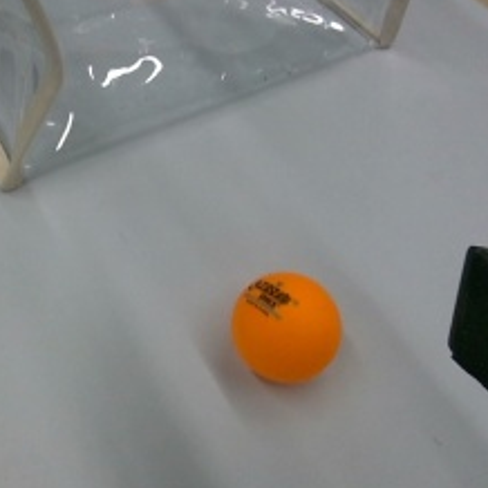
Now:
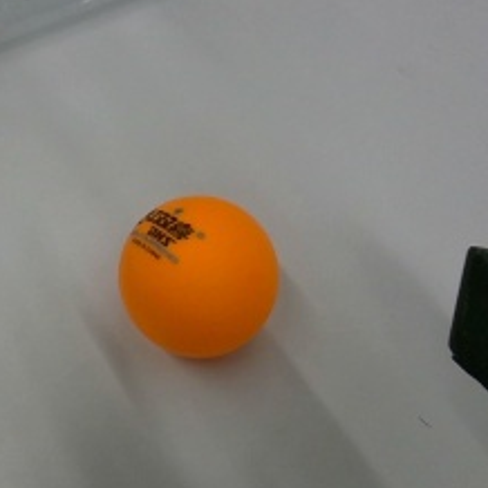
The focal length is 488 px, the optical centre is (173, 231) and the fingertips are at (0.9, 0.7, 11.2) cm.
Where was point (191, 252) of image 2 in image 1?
[289, 313]
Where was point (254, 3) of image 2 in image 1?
[317, 112]
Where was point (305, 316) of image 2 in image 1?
[358, 363]
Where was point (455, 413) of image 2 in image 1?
[461, 436]
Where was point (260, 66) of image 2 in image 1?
[322, 165]
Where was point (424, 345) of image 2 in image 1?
[441, 387]
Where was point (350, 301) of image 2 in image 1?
[389, 353]
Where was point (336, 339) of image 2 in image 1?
[378, 380]
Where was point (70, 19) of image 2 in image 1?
[179, 118]
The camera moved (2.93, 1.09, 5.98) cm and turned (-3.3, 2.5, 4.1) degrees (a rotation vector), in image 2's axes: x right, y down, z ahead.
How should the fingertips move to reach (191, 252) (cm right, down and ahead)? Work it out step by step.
In image 1: (289, 313)
Lens distortion: small
Corrected for the turn = (289, 313) rotated by (3.3, -2.5, -4.1) degrees = (270, 276)
Shift in x = 270 - 191 = 79 px
Pixels from centre = 270 - 173 = 97 px
Depth = (focal length * move right - pixels from centre * move ahead) / shift = (488 * 2.93 - 97 * 5.98) / 79 = (1429.84 - 580.06) / 79 = 849.78 / 79 = 10.8 cm
Right of the camera = (x - centre x) * depth / focal length = (191 - 173) * 10.8 / 488 = 0.4 cm
Down from the camera = (y - centre y) * depth / focal length = (252 - 231) * 10.8 / 488 = 0.5 cm
Offset = (right, down, depth) - fingertips = (0.4, 0.5, 10.8) - (0.9, 0.7, 11.2) = (-0.5, -0.2, -0.4) cm
Between the fingers? yes
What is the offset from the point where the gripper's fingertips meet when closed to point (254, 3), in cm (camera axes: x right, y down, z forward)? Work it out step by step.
In image 1: (317, 112)
Lens distortion: small
Corrected for the turn = (317, 112) rotated by (3.3, -2.5, -4.1) degrees = (286, 74)
Shift in y = 74 - 3 = 71 px
Pixels from centre = 74 - 231 = -157 px
Depth = (focal length * move down - pixels from centre * move ahead) / shift = (488 * 1.09 - (-157) * 5.98) / 71 = (531.92 - (-938.86)) / 71 = 1470.78 / 71 = 20.7 cm
Right of the camera = (x - centre x) * depth / focal length = (254 - 173) * 20.7 / 488 = 3.4 cm
Down from the camera = (y - centre y) * depth / focal length = (3 - 231) * 20.7 / 488 = -9.7 cm
Offset = (right, down, depth) - fingertips = (3.4, -9.7, 20.7) - (0.9, 0.7, 11.2) = (2.5, -10.4, 9.5) cm
Between the fingers? no
